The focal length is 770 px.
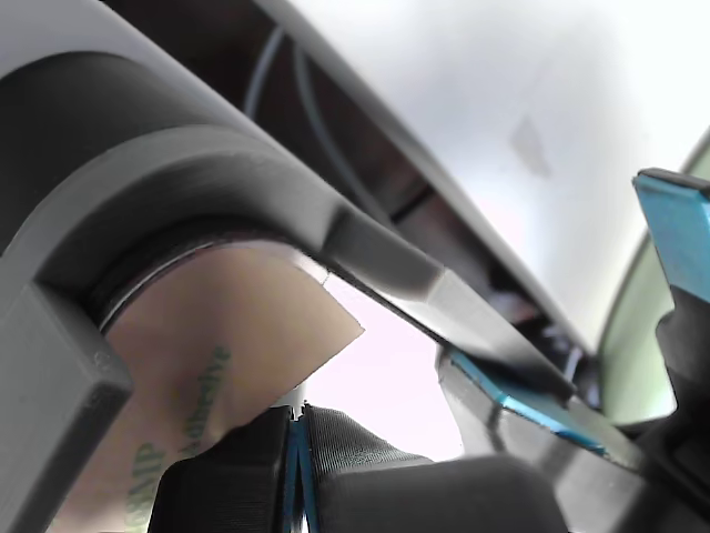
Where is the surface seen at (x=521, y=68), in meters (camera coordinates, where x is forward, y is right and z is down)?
(0.320, 0.068, -0.095)

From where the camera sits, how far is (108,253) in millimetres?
100

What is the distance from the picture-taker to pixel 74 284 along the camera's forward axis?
0.098 metres

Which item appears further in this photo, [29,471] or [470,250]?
[470,250]

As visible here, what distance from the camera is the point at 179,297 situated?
10.3 cm

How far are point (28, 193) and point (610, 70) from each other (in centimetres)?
34.2

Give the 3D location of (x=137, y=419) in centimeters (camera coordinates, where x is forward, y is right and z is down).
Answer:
(10.9, -3.4, 2.0)

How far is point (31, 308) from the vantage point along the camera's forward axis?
0.294ft

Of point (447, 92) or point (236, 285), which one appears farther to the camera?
point (447, 92)

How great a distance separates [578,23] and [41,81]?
0.276m

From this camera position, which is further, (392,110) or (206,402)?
(392,110)

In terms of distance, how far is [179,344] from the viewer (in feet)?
0.352

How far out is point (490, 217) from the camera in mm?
367

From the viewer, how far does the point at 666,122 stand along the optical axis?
1.519 feet

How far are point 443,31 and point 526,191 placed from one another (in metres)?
0.126

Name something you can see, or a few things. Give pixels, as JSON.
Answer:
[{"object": "tan paper-like protective film", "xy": [222, 345]}]

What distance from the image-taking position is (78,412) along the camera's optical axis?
0.262 ft

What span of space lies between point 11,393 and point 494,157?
11.19 inches
